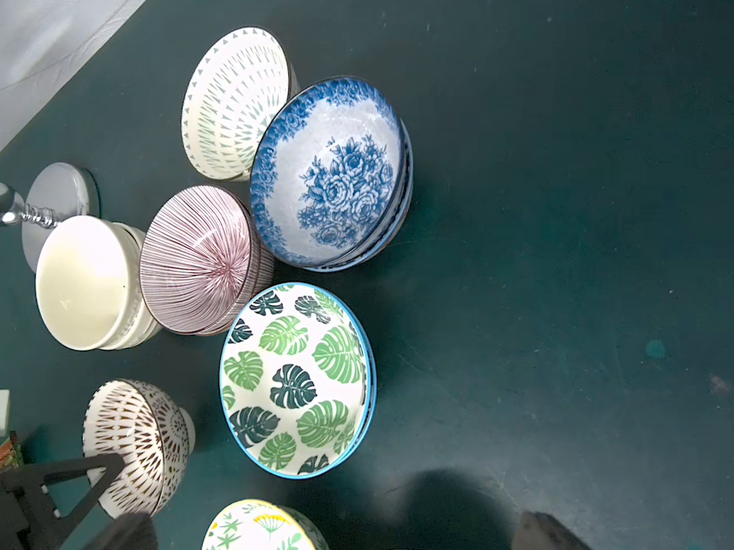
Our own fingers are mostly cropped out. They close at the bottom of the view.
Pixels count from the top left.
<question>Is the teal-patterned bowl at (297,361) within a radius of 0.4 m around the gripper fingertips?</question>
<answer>Yes.</answer>
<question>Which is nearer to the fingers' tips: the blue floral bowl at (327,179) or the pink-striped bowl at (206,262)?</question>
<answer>The blue floral bowl.</answer>
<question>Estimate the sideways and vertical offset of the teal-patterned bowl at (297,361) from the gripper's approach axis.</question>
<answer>Left by 0.023 m, down by 0.079 m.</answer>
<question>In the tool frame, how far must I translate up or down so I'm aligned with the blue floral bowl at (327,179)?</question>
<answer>Up by 0.048 m.</answer>
